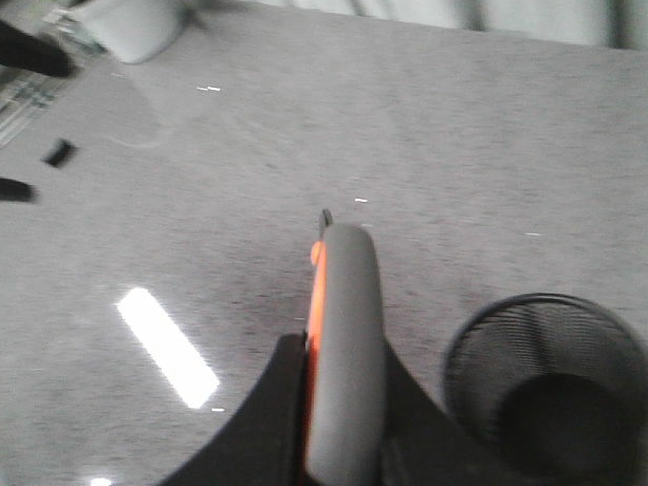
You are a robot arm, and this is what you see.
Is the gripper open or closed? It appears closed.
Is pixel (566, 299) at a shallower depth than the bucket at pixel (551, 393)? Yes
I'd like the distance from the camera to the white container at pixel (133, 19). The distance from the camera to the white container at pixel (133, 19) is 87.9 cm.
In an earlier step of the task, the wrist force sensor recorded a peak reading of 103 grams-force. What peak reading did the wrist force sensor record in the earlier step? 103 grams-force
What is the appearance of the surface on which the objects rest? The objects rest on a grey, finely speckled surface.
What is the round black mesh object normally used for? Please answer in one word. Storage
